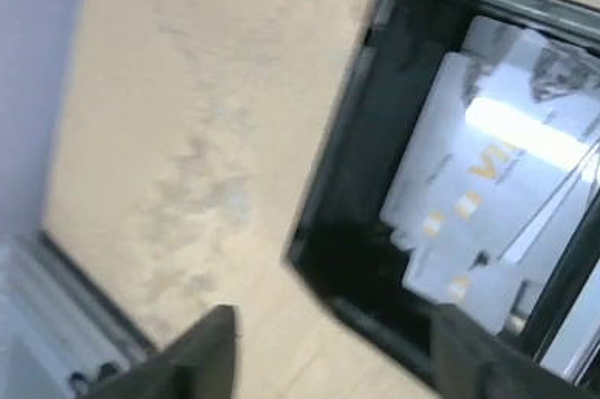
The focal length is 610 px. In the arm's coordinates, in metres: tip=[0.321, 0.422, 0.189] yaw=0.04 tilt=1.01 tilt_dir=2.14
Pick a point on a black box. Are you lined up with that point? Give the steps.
Black box: pixel (427, 0)
Where the gripper would land if lowered straight down: (545, 270)
Offset right in the picture ≈ -0.036 m
Offset up in the picture ≈ 0.111 m
Picture right, in the arm's axes = (cos(yaw), sin(yaw)) = (cos(0.04), sin(0.04)) = (0.999, 0.040)
Picture up, in the arm's axes = (-sin(yaw), cos(yaw)) = (-0.040, 0.999)
Move = offset right · picture right + offset up · picture up = -0.036 · (0.999, 0.040) + 0.111 · (-0.040, 0.999) = (-0.040, 0.109) m
Target = tip + move = (0.321, 0.422) + (-0.040, 0.109) = (0.281, 0.531) m
Distance to move = √((-0.040)² + 0.109²) = 0.116 m
Lined up (within 0.02 m)? 0.116 ≥ 0.02, so no
